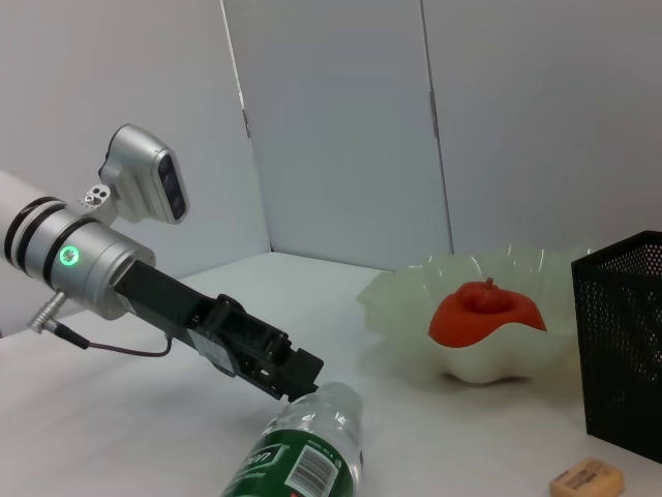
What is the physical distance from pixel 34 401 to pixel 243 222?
450mm

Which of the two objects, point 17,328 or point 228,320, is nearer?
point 228,320

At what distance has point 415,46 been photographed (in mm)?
634

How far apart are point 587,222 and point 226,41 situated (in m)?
0.588

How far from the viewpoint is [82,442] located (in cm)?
48.3

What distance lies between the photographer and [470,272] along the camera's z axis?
0.594m

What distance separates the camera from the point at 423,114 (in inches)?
25.74

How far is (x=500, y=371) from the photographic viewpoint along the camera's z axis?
44.6cm

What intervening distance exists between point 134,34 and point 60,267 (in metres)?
0.511

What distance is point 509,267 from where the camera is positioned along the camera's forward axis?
1.950 ft

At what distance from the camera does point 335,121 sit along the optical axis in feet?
2.534

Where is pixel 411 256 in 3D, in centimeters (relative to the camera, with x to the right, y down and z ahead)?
(8.6, 0.7, 74.0)

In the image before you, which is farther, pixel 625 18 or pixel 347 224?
pixel 347 224

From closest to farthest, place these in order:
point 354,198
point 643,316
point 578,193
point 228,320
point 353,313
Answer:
point 643,316 → point 228,320 → point 578,193 → point 353,313 → point 354,198

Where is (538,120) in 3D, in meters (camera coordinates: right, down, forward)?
(0.175, -0.113, 0.552)

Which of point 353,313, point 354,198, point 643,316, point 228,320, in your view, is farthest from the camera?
point 354,198

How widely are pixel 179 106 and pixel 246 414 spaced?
0.536m

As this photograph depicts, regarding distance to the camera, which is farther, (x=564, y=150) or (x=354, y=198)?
(x=354, y=198)

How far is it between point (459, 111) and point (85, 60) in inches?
19.14

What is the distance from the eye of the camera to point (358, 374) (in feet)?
1.694

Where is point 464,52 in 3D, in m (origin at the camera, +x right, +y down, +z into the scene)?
(0.119, -0.185, 0.589)

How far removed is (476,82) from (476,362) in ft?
0.934

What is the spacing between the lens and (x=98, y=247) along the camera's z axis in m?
0.423
